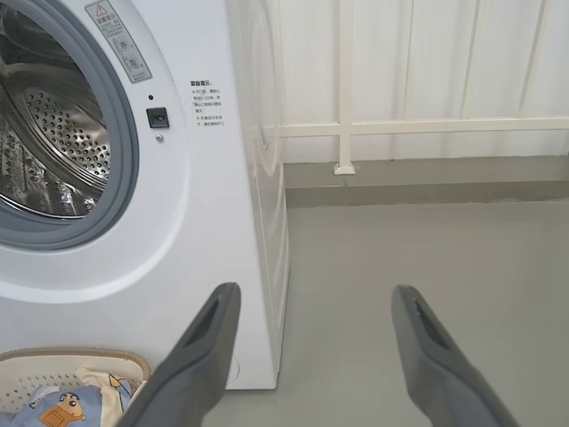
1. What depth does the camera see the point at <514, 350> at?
65.9 cm
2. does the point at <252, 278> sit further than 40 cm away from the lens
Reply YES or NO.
YES
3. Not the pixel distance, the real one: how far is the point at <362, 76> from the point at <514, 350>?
86.3 cm
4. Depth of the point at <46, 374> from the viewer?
59.4 cm
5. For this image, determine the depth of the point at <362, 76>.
118.9 cm
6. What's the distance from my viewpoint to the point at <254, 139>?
48.1 cm
